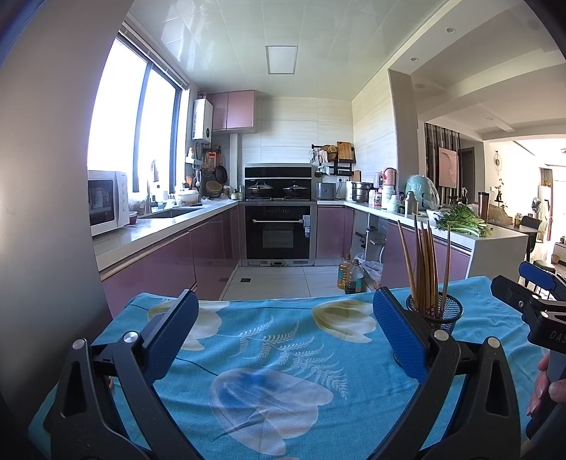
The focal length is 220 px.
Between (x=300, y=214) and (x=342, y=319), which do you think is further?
(x=300, y=214)

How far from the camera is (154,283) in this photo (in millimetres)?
741

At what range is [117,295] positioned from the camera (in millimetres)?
511

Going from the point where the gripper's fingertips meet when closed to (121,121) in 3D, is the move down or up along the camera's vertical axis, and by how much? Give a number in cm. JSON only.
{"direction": "up", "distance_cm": 82.4}

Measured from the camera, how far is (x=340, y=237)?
2.547m

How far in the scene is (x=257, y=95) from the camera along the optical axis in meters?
2.652

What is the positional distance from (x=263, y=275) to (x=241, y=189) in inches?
46.87

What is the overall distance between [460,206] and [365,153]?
6.232 ft

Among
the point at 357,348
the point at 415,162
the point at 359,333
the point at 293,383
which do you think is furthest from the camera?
the point at 415,162

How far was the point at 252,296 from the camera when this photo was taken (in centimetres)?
188.4

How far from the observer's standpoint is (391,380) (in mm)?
222

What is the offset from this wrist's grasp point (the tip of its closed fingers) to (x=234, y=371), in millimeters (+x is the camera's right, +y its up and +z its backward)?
(-72, -169, -123)

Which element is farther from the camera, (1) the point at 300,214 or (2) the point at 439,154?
(2) the point at 439,154

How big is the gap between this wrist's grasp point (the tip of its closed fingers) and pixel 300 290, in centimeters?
197.5

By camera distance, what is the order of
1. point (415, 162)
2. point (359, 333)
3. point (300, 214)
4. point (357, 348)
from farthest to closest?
point (300, 214) → point (415, 162) → point (359, 333) → point (357, 348)

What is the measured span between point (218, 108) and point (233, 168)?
33.86 inches

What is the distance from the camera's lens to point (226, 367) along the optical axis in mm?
261

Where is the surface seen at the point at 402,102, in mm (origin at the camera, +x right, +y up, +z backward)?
(1134, 1215, -1620)

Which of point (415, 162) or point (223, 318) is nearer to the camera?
point (223, 318)

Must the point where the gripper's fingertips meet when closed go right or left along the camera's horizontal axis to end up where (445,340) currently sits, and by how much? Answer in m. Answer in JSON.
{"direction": "right", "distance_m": 0.060}

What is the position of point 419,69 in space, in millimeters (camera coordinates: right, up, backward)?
(1435, 1691, -1515)

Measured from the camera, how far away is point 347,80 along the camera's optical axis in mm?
2096

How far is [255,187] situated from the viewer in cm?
259.0

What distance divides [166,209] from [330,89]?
2.449m

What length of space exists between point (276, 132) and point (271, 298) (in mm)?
2179

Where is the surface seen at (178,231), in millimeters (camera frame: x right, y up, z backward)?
(-537, -16, -1010)

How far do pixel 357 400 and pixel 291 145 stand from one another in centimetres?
299.3
